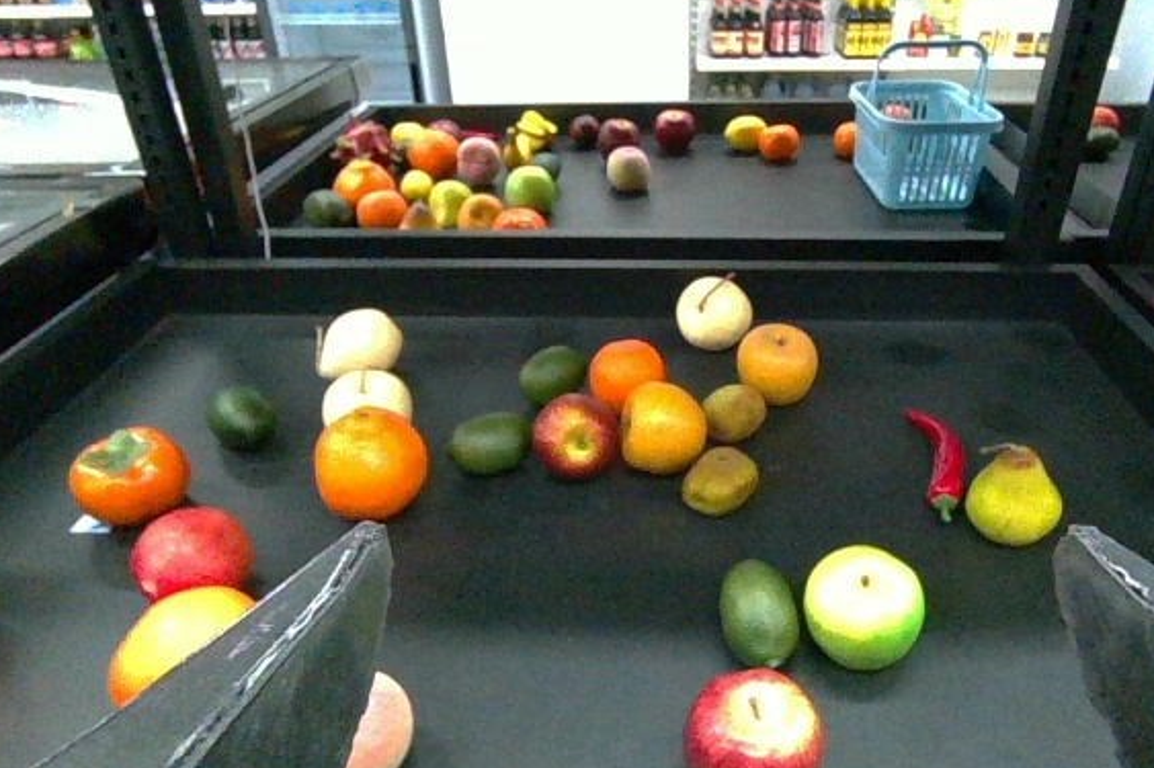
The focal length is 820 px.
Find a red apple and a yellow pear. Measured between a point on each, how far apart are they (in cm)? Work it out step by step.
Red apple: at (753, 742), depth ≈ 47.2 cm
Yellow pear: at (1013, 496), depth ≈ 68.0 cm
Offset across the image ≈ 26.8 cm
Depth offset = 68.0 − 47.2 = 20.8 cm
Distance = √(offset across the image² + depth offset²) = √(26.8² + 20.8²) = 33.9 cm
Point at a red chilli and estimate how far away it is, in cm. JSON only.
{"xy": [939, 461], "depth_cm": 76.7}
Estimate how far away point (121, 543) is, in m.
0.704
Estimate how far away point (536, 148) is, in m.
1.754
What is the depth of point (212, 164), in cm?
102.8
